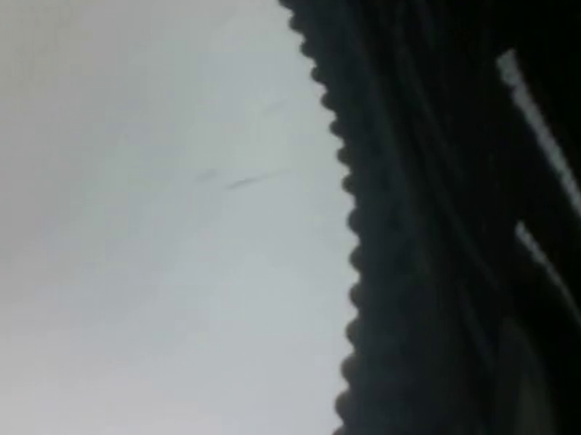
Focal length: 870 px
Seen from the camera, pixel (296, 429) lies at a depth of 30 cm.
The camera sees pixel (270, 256) at a depth of 30 cm.
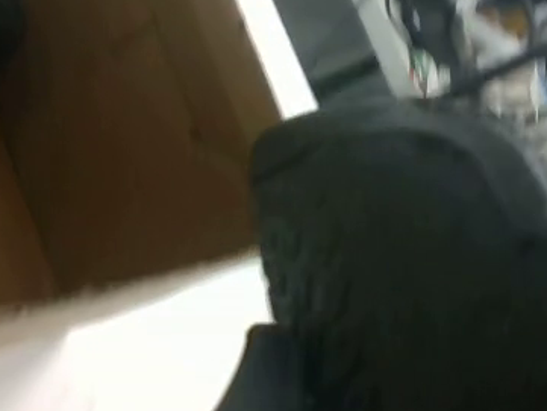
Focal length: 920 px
Seen from the camera, pixel (426, 205) lies at a depth of 10 cm.
The camera sees pixel (81, 161) at a depth of 39 cm.
